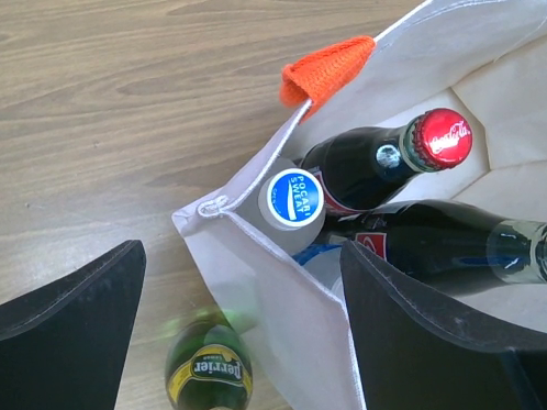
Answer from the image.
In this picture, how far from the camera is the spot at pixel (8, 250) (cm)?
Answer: About 37.3 centimetres.
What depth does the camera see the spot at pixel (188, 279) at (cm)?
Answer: About 40.4 centimetres.
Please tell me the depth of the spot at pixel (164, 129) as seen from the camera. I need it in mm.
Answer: About 409 millimetres.
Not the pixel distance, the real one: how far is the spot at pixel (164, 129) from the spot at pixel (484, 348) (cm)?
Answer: About 38.6 centimetres.
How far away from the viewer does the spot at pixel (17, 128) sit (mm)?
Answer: About 382 millimetres.
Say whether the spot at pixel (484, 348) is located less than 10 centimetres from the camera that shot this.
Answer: Yep.
